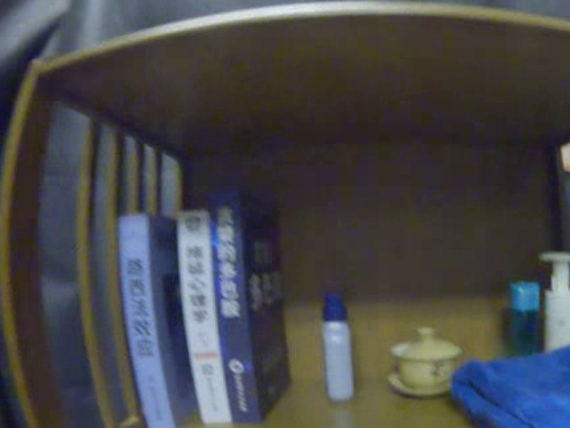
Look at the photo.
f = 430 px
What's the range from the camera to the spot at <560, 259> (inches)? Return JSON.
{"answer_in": 17.6}
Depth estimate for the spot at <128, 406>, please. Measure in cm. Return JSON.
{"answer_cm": 39.1}
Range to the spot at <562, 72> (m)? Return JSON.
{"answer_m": 0.310}
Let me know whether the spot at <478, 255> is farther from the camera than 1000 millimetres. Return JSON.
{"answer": false}
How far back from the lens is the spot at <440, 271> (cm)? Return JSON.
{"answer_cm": 55.5}
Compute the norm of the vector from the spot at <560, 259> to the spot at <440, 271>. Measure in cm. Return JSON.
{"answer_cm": 16.4}
